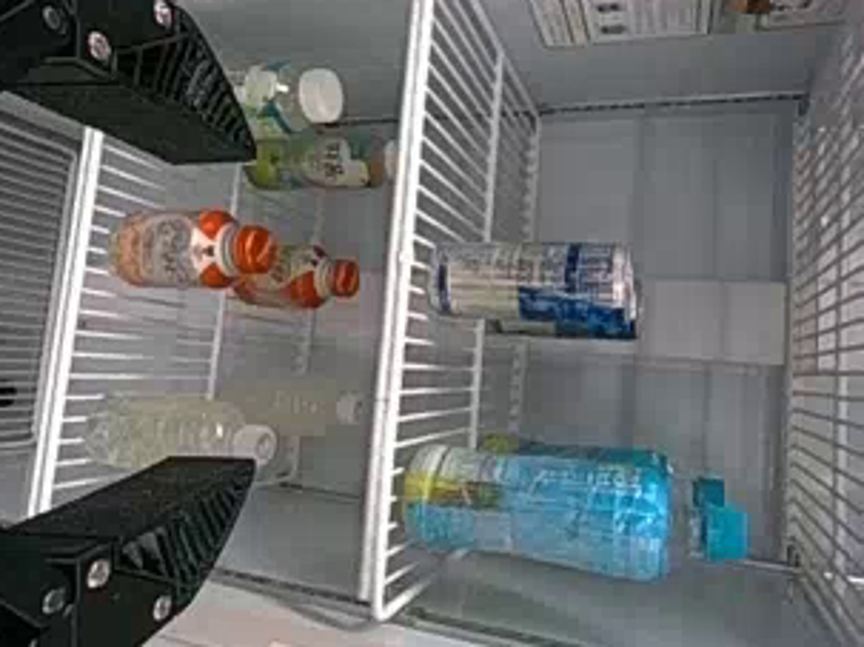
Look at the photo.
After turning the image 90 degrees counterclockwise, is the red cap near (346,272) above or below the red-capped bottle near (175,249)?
above

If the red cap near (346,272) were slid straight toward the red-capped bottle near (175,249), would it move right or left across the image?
left

